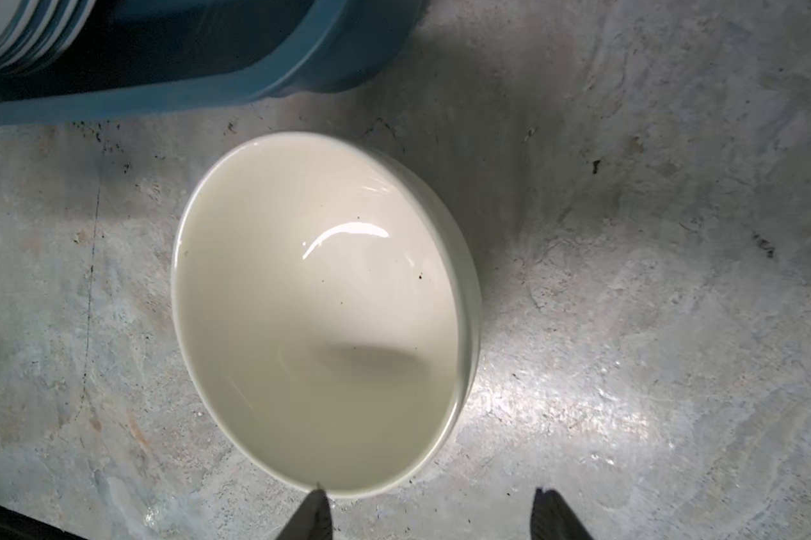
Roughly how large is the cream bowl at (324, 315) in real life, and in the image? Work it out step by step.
Physical size ~ 11.7 cm
Edges: (276, 478), (370, 150)
Size in pixels = sqrt((370 - 276)**2 + (478 - 150)**2) = 341 px
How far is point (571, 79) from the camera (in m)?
0.156
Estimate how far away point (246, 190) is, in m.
0.154
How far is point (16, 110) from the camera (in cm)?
15.7
